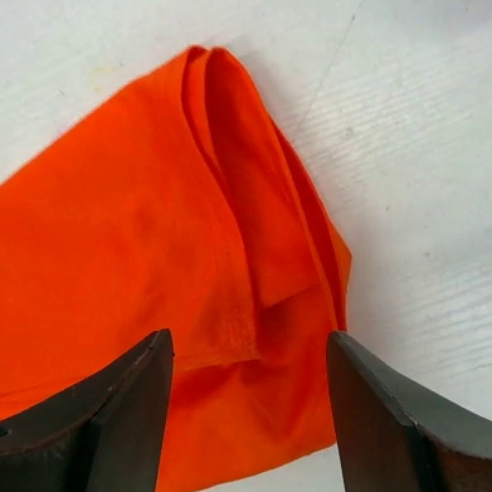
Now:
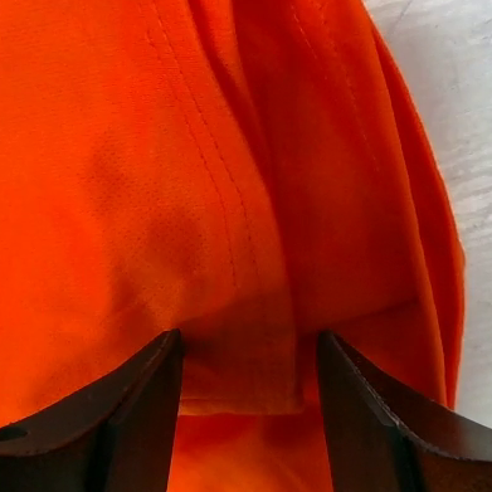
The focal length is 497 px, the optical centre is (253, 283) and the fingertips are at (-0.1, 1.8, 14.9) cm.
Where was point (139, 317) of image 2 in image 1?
[160, 300]
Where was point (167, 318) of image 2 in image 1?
[177, 300]
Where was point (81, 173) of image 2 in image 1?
[131, 219]
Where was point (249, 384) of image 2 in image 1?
[226, 339]
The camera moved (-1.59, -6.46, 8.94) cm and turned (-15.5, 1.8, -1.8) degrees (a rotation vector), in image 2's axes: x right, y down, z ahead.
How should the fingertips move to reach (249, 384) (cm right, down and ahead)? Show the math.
Match in image 1: (226, 339)
Lens distortion: small
With the camera's turn undone = (226, 339) rotated by (15.5, -1.8, 1.8) degrees = (210, 202)
Parallax in y = 202 − 384 = -182 px
Pixels from centre = 202 − 283 = -81 px
Depth = (focal length × move down − pixels from centre × move ahead) ÷ parallax = (497 × (-6.46) − (-81) × 8.94) ÷ (-182) = (-3210.62 − (-724.14)) ÷ (-182) = -2486.48 ÷ (-182) = 13.7 cm
Right of the camera = (x − centre x) × depth ÷ focal length = (249 − 253) × 13.7 ÷ 497 = -0.1 cm
Down from the camera = (y − centre y) × depth ÷ focal length = (384 − 283) × 13.7 ÷ 497 = 2.8 cm
From the fingertips = (right, down, depth) − fingertips = (-0.1, 2.8, 13.7) − (-0.1, 1.8, 14.9) = (0.0, 1.0, -1.2) cm
Would the fingertips close on that exact spot? yes
